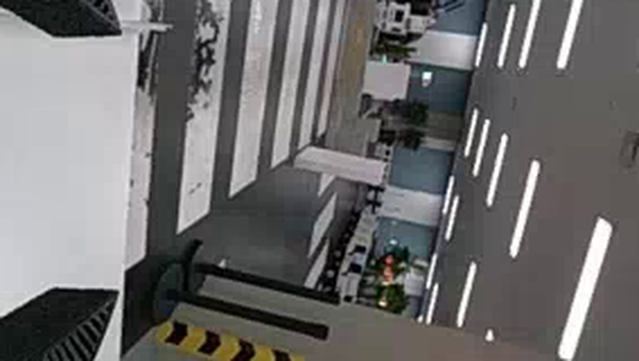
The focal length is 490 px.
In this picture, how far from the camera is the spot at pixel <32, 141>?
About 0.45 m.
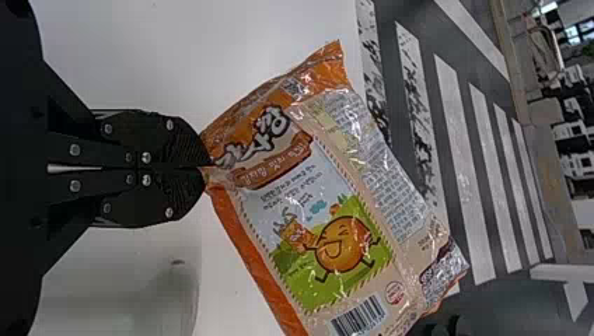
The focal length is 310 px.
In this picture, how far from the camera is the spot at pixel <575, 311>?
About 4.87 m.
